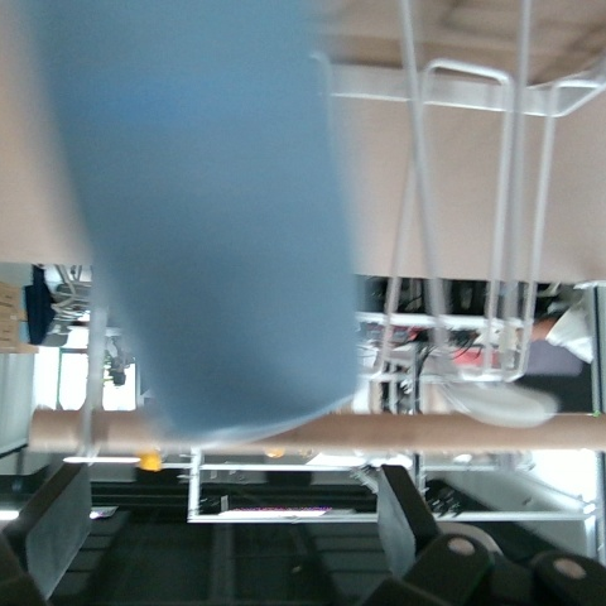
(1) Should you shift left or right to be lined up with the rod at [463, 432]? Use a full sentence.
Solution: To bring the tool in line with the rod at [463, 432], nudge it right.
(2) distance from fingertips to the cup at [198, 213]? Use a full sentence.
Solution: The cup at [198, 213] lies roughly 0.093 m from the fingertips.
